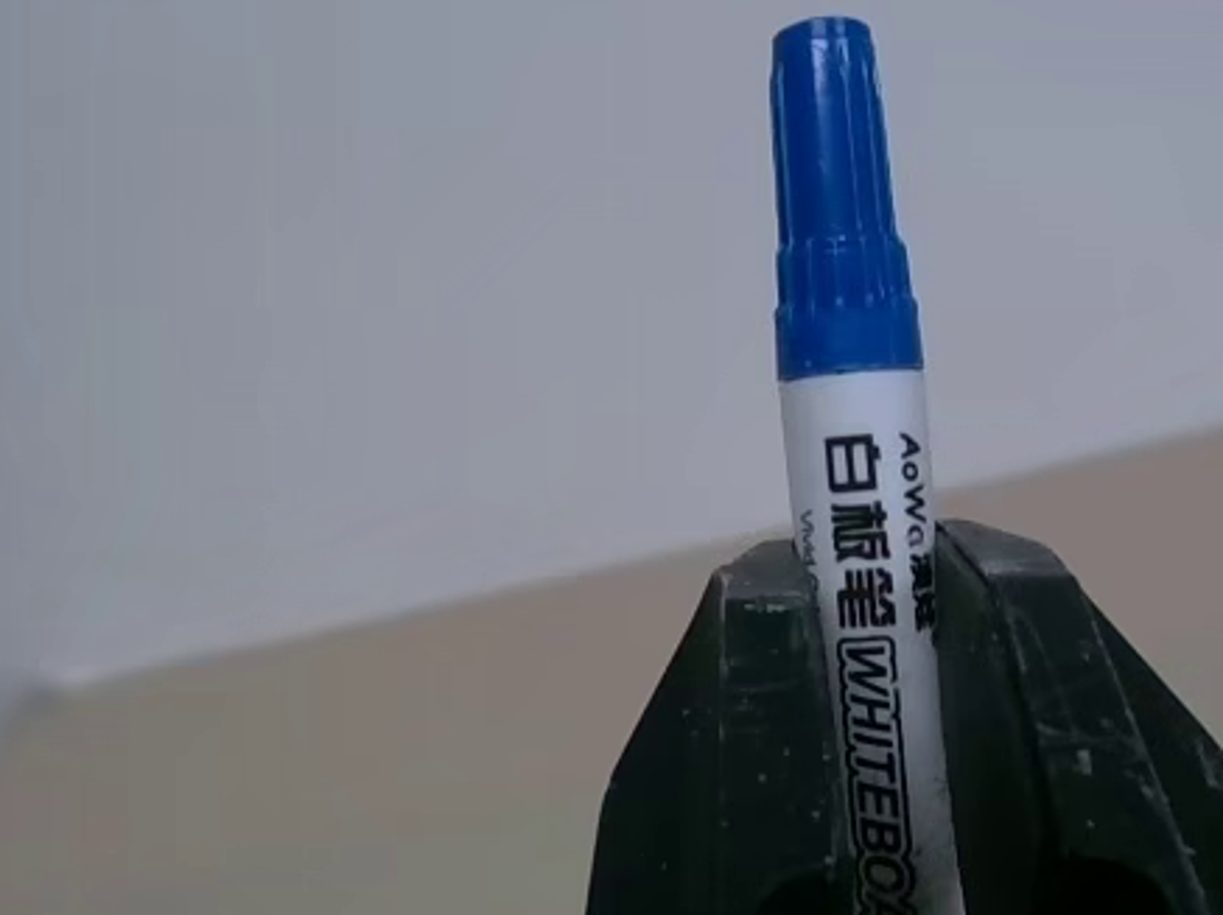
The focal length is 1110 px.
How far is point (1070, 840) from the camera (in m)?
0.06
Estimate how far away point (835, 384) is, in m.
0.09
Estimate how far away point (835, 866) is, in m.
0.06
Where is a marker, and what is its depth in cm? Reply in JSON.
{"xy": [846, 317], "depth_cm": 9.1}
